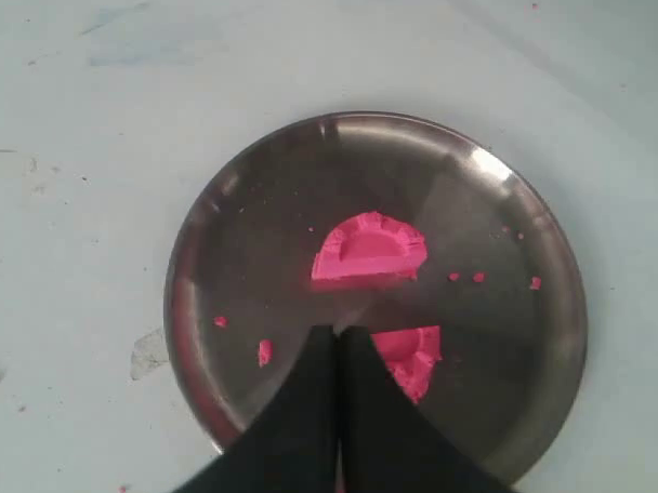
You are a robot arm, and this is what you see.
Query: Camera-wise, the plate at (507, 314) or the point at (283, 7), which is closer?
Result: plate at (507, 314)
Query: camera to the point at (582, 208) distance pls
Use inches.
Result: 15.1
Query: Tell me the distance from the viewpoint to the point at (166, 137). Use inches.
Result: 14.6
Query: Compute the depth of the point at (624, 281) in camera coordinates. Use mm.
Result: 366
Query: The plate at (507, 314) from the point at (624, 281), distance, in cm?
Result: 9.1
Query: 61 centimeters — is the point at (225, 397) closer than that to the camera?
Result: Yes.
